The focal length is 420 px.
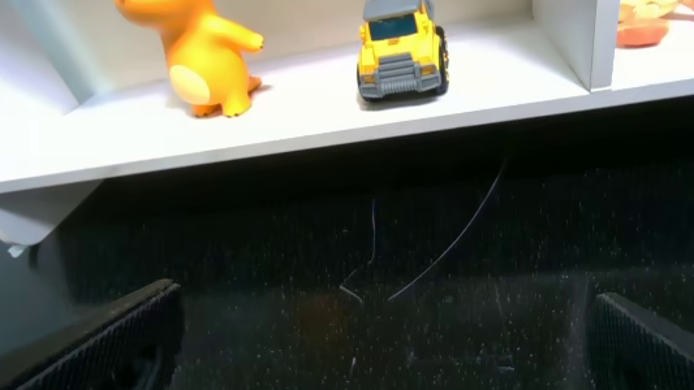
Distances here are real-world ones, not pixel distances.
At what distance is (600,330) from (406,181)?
0.296m

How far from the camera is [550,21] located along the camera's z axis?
32.5cm

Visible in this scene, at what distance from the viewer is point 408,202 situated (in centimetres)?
36.1

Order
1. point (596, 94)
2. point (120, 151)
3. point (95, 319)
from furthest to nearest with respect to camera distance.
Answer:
point (120, 151) → point (596, 94) → point (95, 319)

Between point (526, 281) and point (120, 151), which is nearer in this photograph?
point (526, 281)

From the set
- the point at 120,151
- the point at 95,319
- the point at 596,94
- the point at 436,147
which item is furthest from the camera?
the point at 436,147

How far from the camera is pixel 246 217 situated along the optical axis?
404mm

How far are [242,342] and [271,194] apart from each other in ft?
0.563

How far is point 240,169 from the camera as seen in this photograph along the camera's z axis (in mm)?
482

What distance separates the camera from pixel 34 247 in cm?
46.4

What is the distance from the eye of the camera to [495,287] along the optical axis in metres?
0.268

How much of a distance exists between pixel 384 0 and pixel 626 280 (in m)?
0.239

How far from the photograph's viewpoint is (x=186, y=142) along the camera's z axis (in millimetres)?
349

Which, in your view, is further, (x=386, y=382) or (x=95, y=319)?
(x=386, y=382)

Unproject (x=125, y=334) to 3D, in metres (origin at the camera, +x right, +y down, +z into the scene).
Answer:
(-0.041, 0.026, 0.080)

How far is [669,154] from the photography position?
12.77 inches

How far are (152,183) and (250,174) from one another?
0.131 meters

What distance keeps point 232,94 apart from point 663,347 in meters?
0.343

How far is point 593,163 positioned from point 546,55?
9.9 centimetres

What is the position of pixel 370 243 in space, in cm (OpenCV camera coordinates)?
(1.9, 3.8, 33.2)

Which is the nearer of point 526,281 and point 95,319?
point 95,319

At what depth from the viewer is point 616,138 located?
1.175 ft

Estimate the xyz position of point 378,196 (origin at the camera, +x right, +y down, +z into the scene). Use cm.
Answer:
(2.8, 0.2, 37.7)
